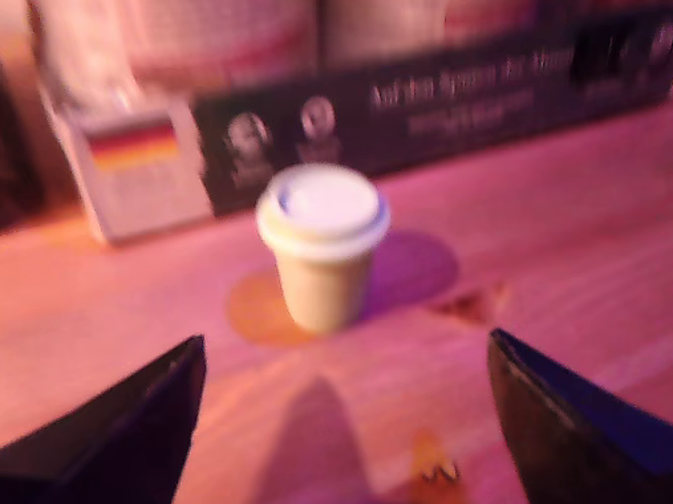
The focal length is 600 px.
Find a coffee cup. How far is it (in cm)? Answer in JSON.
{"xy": [323, 219], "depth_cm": 15.9}
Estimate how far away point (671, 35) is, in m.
0.26
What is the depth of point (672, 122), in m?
0.28
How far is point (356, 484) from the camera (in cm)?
14.5
